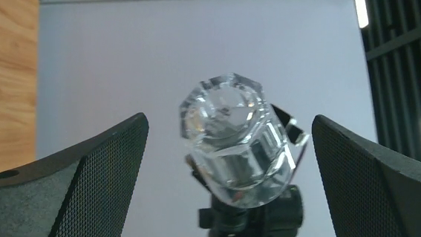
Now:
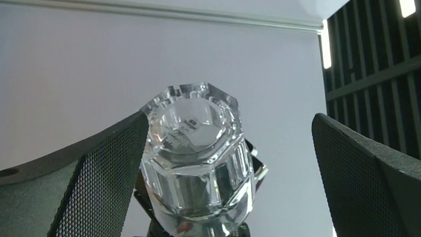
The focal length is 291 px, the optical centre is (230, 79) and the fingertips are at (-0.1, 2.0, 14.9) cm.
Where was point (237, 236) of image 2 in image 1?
[290, 197]
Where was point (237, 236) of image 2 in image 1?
[289, 198]
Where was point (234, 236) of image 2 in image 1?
[285, 198]
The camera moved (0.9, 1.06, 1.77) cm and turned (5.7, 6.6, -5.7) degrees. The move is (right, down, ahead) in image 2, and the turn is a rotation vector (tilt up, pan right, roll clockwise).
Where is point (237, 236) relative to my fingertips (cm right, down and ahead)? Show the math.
Same point in image 1: (290, 197)
Lens distortion: small
Without the rotation = (290, 197) rotated by (-5.7, -6.6, 5.7) degrees = (244, 234)
Disparity in x = 244 - 237 = 7 px, too small to triangulate
Depth: about 33.8 cm
Right of the camera: about 0.9 cm
Down from the camera: about 18.5 cm
From the fingertips = (right, down, depth) - fingertips = (0.9, 18.5, 33.8) - (-0.1, 2.0, 14.9) = (1.0, 16.5, 18.9) cm
Between the fingers? no
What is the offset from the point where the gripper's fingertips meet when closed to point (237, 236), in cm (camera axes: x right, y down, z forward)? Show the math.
Same point in image 1: (289, 198)
Lens distortion: small
Without the rotation = (289, 198) rotated by (-5.7, -6.6, 5.7) degrees = (243, 235)
Disparity in x = 243 - 237 = 6 px, too small to triangulate
Depth: about 33.7 cm
Right of the camera: about 0.8 cm
Down from the camera: about 18.4 cm
From the fingertips = (right, down, depth) - fingertips = (0.8, 18.4, 33.7) - (-0.1, 2.0, 14.9) = (0.9, 16.4, 18.8) cm
Between the fingers? no
